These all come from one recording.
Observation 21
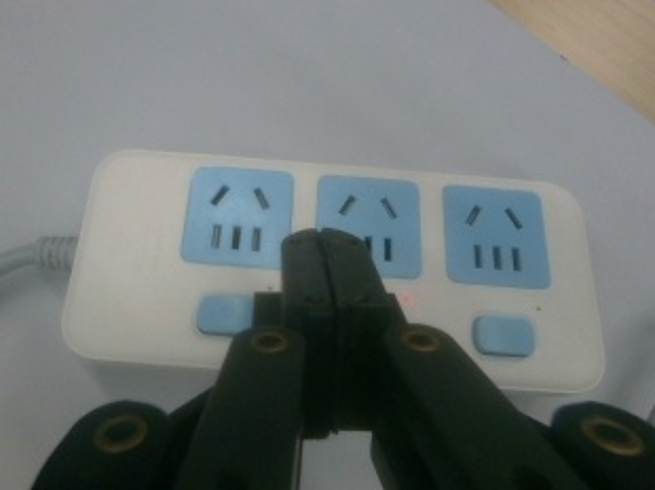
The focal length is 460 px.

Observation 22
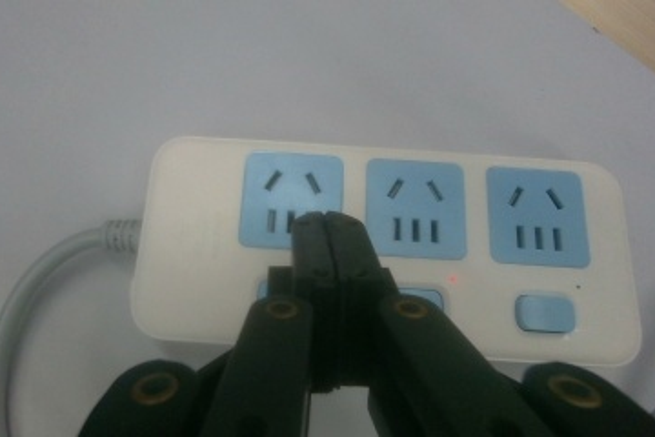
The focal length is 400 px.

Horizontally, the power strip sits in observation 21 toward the right.
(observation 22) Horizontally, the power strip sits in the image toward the right.
